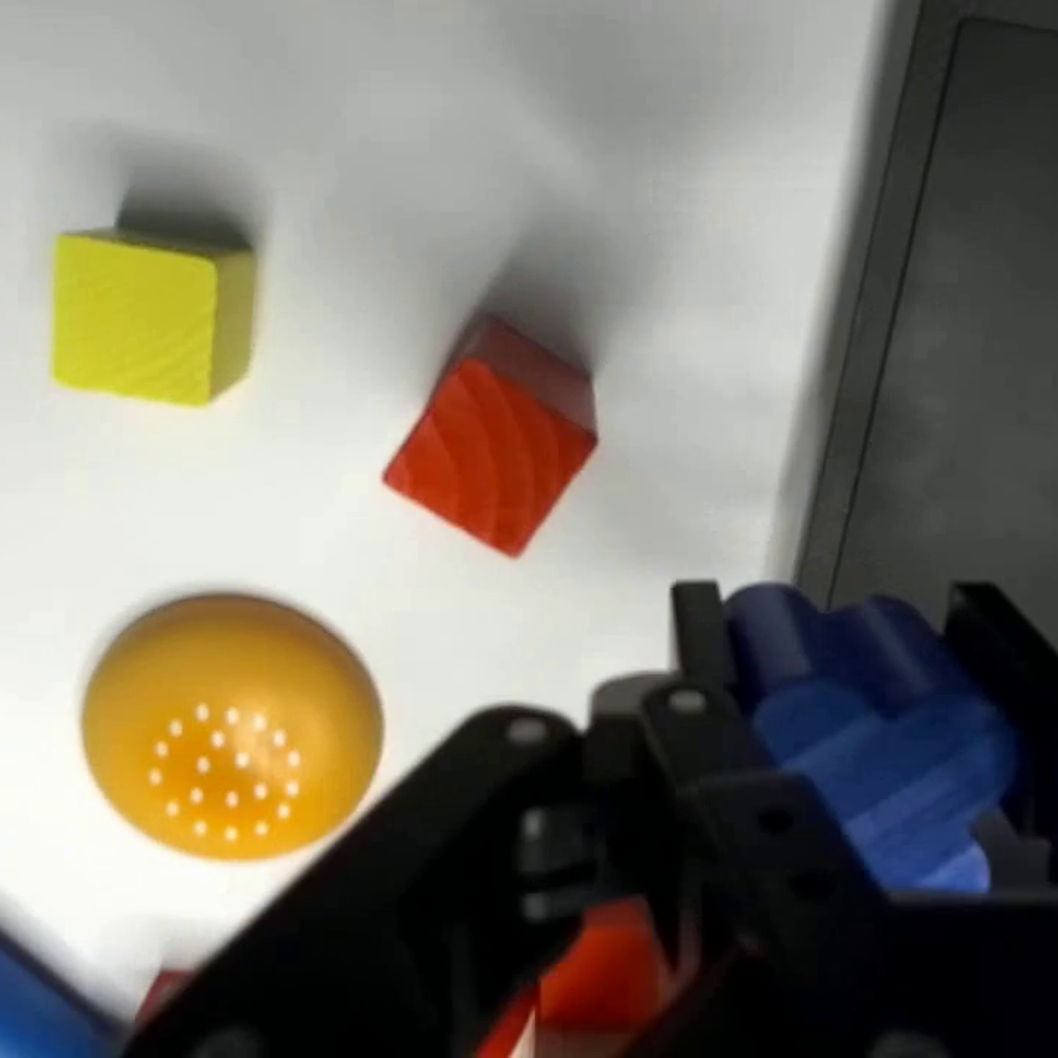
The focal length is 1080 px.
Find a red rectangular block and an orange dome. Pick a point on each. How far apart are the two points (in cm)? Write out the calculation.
Red rectangular block: pixel (492, 447), depth ≈ 19.0 cm
Orange dome: pixel (231, 729), depth ≈ 24.8 cm
Offset in the image plane ≈ 9.1 cm
Depth offset = 24.8 - 19.0 = 5.8 cm
Straight-line distance = √(offset in the image plane² + depth offset²) = √(9.1² + 5.8²) = 10.8 cm
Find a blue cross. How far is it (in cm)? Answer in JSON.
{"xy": [886, 733], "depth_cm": 13.9}
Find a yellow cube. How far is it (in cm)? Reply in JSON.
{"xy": [143, 315], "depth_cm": 20.7}
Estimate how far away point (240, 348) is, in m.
0.23
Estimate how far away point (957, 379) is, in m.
0.24
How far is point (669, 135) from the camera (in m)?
0.23
